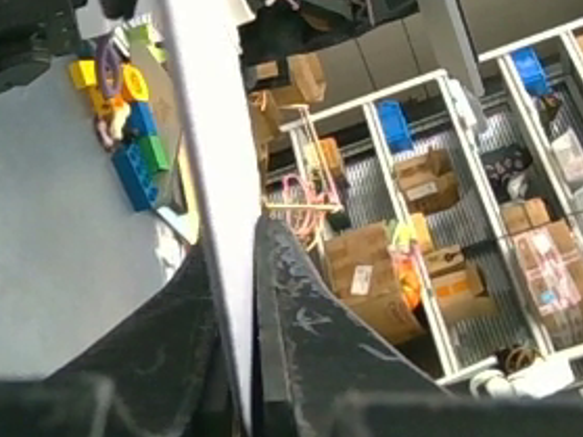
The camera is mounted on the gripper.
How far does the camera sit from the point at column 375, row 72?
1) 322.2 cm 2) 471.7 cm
2) 471.7 cm
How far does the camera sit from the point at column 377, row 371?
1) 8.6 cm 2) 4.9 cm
1) 8.6 cm
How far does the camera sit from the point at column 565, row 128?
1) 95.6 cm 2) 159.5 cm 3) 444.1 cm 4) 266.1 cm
3) 444.1 cm
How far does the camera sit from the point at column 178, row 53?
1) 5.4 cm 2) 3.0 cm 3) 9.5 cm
3) 9.5 cm
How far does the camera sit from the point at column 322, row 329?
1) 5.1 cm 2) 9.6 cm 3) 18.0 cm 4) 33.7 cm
2) 9.6 cm
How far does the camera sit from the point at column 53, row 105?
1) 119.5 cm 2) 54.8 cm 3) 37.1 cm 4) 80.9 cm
4) 80.9 cm
